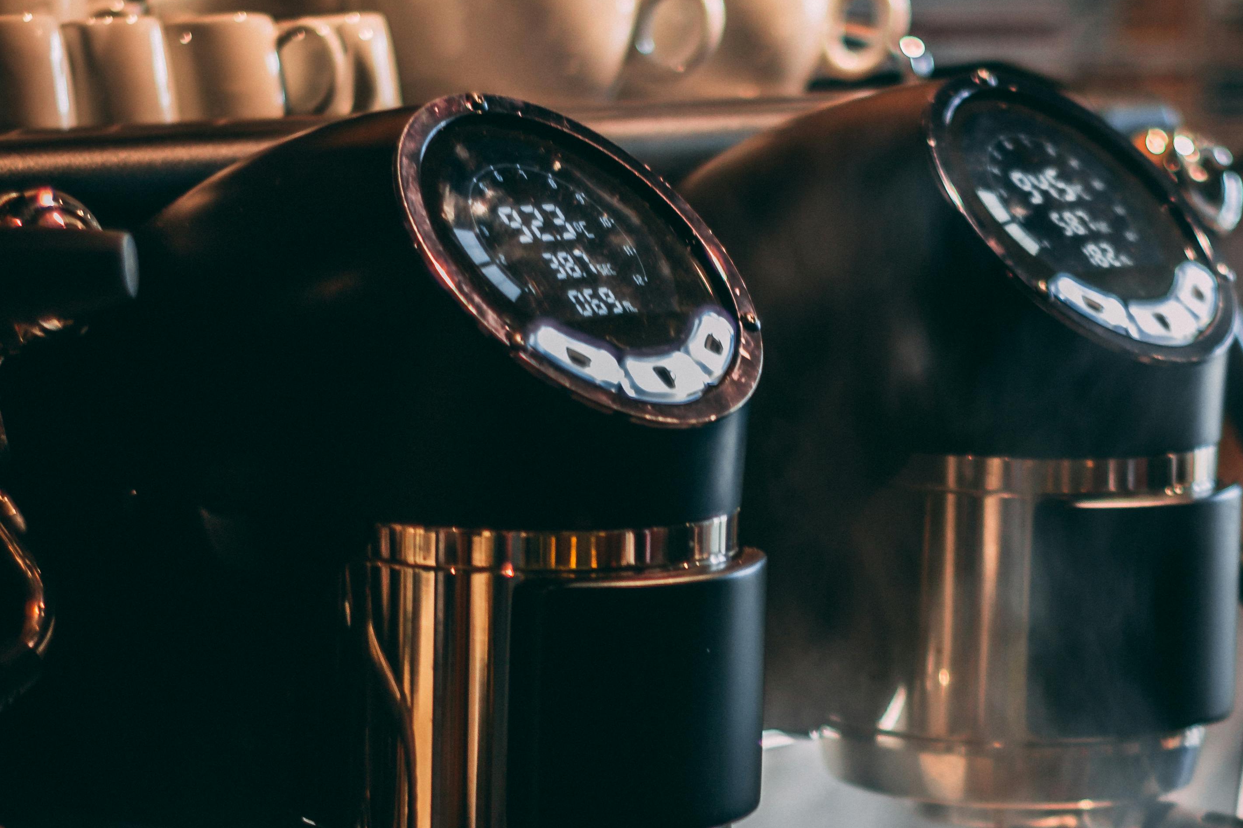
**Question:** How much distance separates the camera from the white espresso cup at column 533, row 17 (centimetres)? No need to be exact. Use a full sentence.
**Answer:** The camera sees the white espresso cup at column 533, row 17 at a depth of 114 cm.

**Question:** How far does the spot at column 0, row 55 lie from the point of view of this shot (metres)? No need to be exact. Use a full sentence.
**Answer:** Seen from the camera, the spot at column 0, row 55 lies at a depth of 1.01 m.

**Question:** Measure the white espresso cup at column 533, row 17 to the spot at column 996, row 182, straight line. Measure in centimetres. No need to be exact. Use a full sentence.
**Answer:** Measured in 3D, the distance from the white espresso cup at column 533, row 17 to the spot at column 996, row 182 is 19 cm.

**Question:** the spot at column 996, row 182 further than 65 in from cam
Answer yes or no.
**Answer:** No

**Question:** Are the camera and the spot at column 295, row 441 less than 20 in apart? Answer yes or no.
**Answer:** No

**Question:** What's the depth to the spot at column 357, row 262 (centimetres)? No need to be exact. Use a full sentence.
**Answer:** The distance between the lens and the spot at column 357, row 262 is 89 cm.

